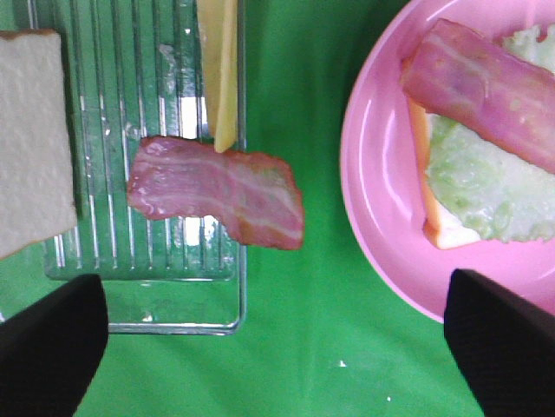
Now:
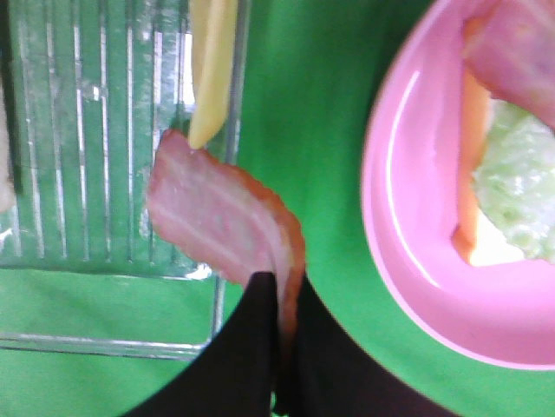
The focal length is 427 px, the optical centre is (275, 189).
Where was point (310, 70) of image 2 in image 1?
[294, 105]
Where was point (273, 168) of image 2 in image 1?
hidden
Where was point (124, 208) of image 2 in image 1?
[159, 222]
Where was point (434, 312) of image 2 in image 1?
[412, 290]
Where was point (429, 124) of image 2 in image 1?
[390, 138]
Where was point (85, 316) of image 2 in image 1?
[130, 316]
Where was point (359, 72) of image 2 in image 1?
[331, 103]
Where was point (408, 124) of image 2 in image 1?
[372, 139]
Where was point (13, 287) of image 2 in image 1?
hidden
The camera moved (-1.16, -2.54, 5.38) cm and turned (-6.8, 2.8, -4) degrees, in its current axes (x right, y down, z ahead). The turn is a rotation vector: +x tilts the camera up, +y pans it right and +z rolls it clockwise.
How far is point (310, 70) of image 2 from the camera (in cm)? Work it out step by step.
Same point in image 1: (294, 105)
Lens distortion: small
Corrected for the turn = (294, 105) rotated by (6.8, -2.8, 4) degrees = (281, 52)
Shift in x = 281 - 310 = -29 px
Pixels from centre = 281 - 275 = 6 px
Depth = (focal length * move right - pixels from centre * move ahead) / shift = (427 * (-1.16) - 6 * 5.38) / (-29) = (-495.32 - 32.28) / (-29) = -527.6 / (-29) = 18.2 cm
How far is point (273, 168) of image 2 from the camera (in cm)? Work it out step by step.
Same point in image 1: hidden, so can't triangulate
Depth ~ 20.2 cm
